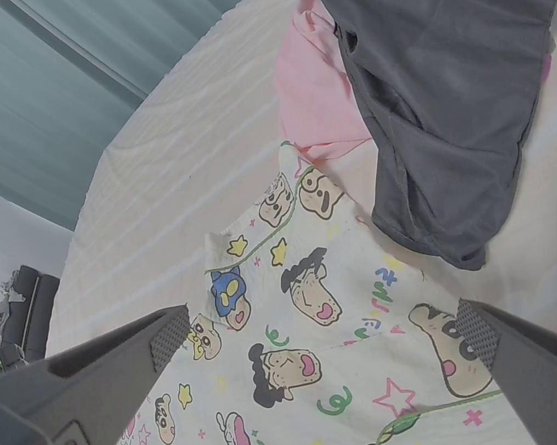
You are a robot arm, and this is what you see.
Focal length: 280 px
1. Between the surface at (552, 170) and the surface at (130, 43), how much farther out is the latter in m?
0.991 m
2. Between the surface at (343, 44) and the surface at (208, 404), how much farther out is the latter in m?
0.050 m
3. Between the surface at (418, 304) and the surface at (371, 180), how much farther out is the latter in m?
0.068 m
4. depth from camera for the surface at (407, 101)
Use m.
0.136 m
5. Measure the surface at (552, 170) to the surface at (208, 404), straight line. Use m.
0.297 m
